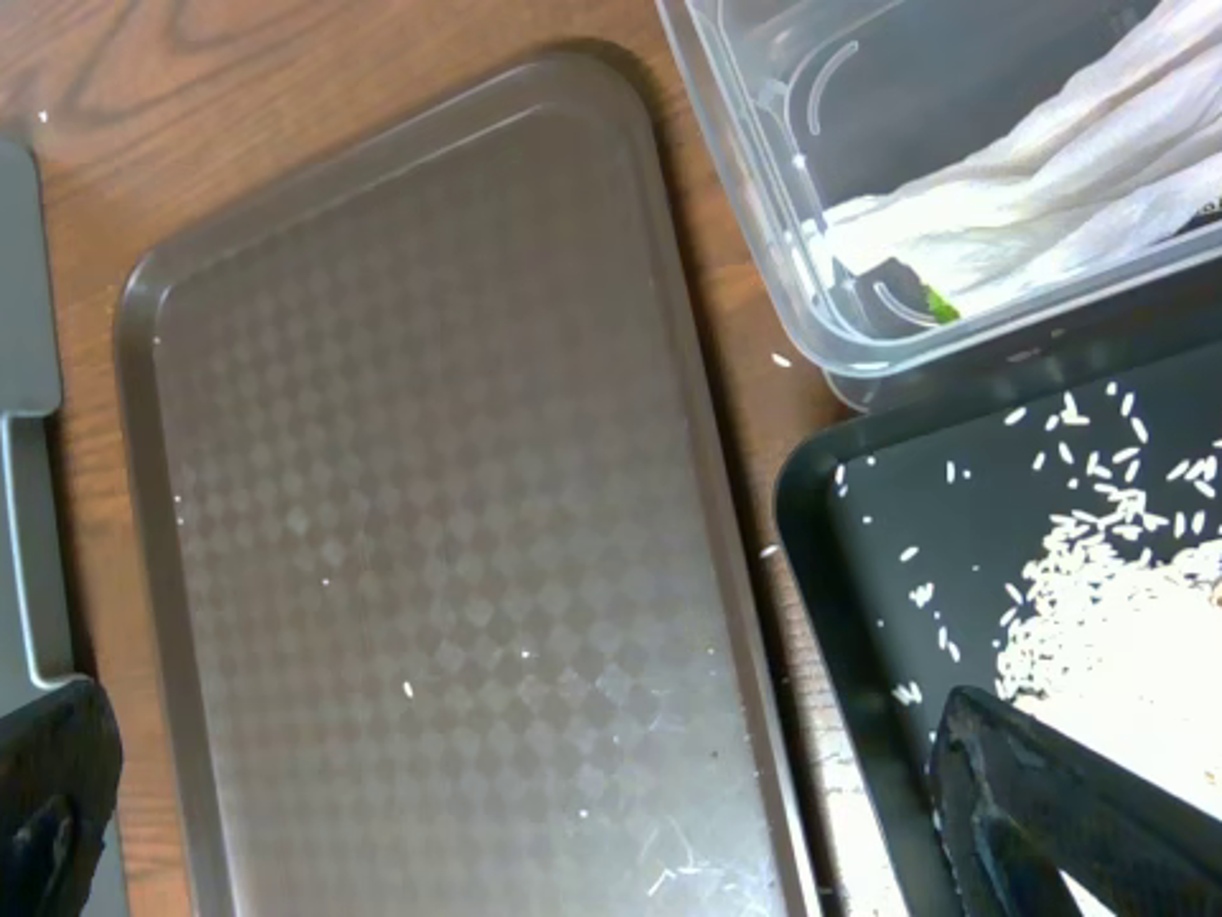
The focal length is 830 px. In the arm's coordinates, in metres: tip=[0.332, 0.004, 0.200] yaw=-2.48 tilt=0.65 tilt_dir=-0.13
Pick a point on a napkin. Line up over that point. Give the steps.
Napkin: pixel (1083, 164)
Spot straight below the gripper: (789, 583)
Offset right in the image ≈ 0.073 m
Offset up in the image ≈ 0.114 m
Image right, in the arm's axes = (cos(yaw), sin(yaw)) = (cos(-2.48), sin(-2.48)) = (-0.789, -0.614)
Image up, in the arm's axes = (-sin(yaw), cos(yaw)) = (0.614, -0.789)
Move = offset right × image right + offset up × image up = 0.073 × (-0.789, -0.614) + 0.114 × (0.614, -0.789) = (0.012, -0.135) m
Goal = tip + move = (0.332, 0.004) + (0.012, -0.135) = (0.344, -0.131) m
Distance to move = √(0.012² + (-0.135)²) = 0.136 m
Lined up to begin with (within 0.02 m)? 0.136 ≥ 0.02, so no
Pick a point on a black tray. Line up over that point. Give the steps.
Black tray: pixel (866, 574)
Spot straight below the gripper: (789, 583)
Offset right in the image ≈ 0.018 m
Offset up in the image ≈ 0.000 m
Image right, in the arm's axes = (cos(yaw), sin(yaw)) = (cos(-2.48), sin(-2.48)) = (-0.789, -0.614)
Image up, in the arm's axes = (-sin(yaw), cos(yaw)) = (0.614, -0.789)
Move = offset right × image right + offset up × image up = 0.018 × (-0.789, -0.614) + 0.000 × (0.614, -0.789) = (-0.014, -0.011) m
Goal = tip + move = (0.332, 0.004) + (-0.014, -0.011) = (0.318, -0.007) m
Distance to move = √((-0.014)² + (-0.011)²) = 0.018 m
Lined up to begin with (within 0.02 m)? 0.018 < 0.02, so yes
